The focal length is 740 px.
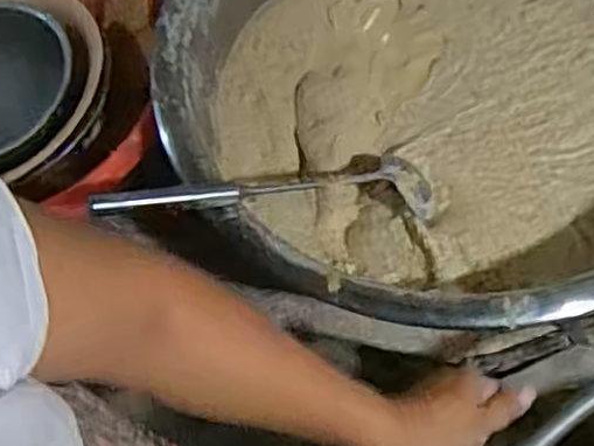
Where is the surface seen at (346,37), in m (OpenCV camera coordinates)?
(0.058, -0.217, 0.874)

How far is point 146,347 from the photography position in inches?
16.45

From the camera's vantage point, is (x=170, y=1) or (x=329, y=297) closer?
(x=329, y=297)

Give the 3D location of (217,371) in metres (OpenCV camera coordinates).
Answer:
(-0.047, 0.090, 0.445)

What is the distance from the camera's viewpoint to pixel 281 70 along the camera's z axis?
33.69 inches

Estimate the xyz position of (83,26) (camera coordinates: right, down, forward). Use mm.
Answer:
(-242, -223, 856)

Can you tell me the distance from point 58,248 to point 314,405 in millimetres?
194

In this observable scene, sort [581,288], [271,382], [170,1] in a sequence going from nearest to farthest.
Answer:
1. [271,382]
2. [581,288]
3. [170,1]

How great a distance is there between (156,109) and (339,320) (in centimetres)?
28.5

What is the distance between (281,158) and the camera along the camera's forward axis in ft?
2.728

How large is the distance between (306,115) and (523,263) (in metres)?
0.292

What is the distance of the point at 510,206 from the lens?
2.486ft

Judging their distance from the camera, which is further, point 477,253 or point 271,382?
point 477,253

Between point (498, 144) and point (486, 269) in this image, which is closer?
point (486, 269)

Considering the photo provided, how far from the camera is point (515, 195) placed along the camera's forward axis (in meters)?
0.764

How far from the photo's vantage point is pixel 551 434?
0.563m

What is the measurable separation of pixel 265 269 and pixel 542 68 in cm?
41.6

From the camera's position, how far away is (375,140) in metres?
0.825

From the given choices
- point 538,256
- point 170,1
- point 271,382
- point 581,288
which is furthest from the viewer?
point 170,1

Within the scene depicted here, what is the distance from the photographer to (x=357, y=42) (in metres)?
0.871

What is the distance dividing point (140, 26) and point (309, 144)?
0.801 feet

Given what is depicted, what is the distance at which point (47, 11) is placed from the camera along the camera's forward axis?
85.3 cm

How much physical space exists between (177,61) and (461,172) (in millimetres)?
321
